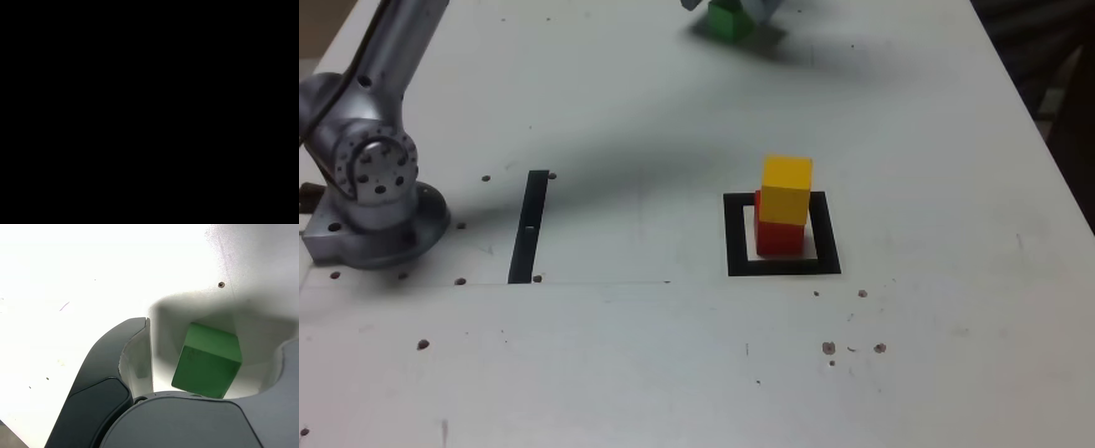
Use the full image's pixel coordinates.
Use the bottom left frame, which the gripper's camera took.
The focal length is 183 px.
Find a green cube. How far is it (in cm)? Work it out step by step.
Position in the image: (208, 361)
Edge pixels: (181, 353), (237, 371)
Apparent size = sqrt((237 - 181)^2 + (371 - 353)^2) = 59 px
Physical size: about 3.9 cm
Distance from the camera = focal length * physical size / apparent size = 183 * 3.9 / 59 = 12.1 cm
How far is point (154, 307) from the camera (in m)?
0.161
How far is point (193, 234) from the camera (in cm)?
12.7
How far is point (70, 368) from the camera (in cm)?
23.9
